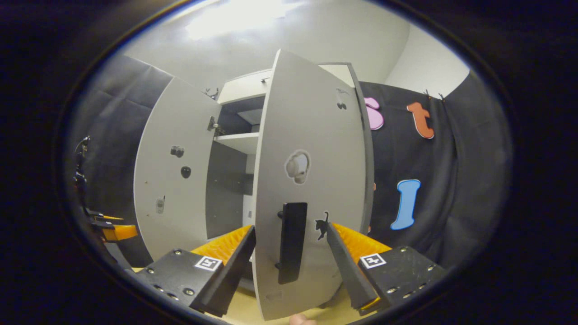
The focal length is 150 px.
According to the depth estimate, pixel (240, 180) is 68.2 cm from the camera.
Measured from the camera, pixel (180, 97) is 28.3 cm away.
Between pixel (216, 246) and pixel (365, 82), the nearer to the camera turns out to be pixel (216, 246).
